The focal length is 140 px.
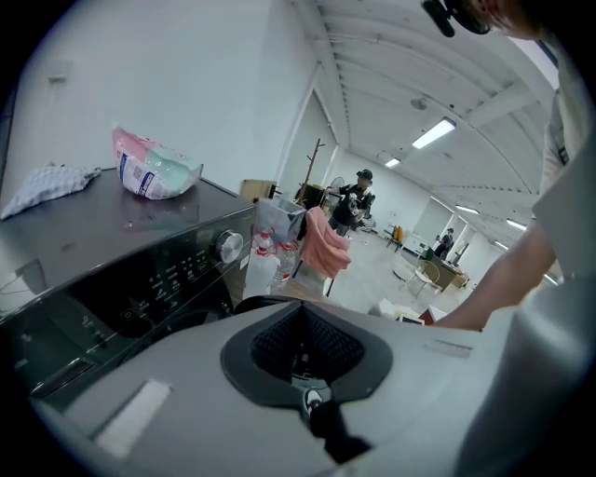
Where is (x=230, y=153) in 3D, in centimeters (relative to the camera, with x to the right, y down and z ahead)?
(-52.1, -62.4, 90.2)

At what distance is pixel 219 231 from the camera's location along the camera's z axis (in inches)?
8.74

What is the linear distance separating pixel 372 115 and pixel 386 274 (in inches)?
128.11

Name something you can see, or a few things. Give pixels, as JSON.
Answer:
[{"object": "washing machine", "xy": [112, 279]}]

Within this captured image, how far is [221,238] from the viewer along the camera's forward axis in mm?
226

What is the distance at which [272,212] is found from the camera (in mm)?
1399

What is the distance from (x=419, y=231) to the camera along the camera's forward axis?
14.293 feet

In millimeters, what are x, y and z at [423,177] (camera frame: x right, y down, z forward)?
(4013, -1914, 3497)

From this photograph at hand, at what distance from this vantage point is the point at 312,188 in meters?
2.157

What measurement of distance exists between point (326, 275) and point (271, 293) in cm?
71.6

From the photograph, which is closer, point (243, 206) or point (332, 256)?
point (243, 206)

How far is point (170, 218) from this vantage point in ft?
0.528

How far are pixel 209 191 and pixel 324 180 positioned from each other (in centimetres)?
488.0

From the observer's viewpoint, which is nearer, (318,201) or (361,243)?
(318,201)

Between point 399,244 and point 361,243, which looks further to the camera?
point 399,244

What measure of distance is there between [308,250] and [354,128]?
3.595 metres

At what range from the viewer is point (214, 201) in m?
0.255

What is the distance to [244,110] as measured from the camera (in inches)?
30.69
